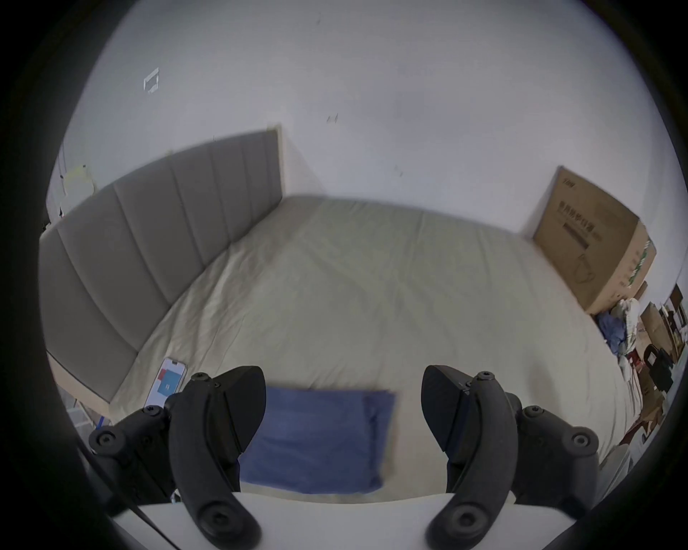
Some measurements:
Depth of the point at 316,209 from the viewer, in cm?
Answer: 86.2 centimetres
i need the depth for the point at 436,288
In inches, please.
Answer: 20.4 inches
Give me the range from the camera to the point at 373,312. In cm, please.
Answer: 45.2 centimetres
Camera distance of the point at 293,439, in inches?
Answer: 8.7 inches
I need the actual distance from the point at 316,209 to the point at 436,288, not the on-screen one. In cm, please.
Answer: 60.3 centimetres
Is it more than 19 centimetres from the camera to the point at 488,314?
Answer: yes
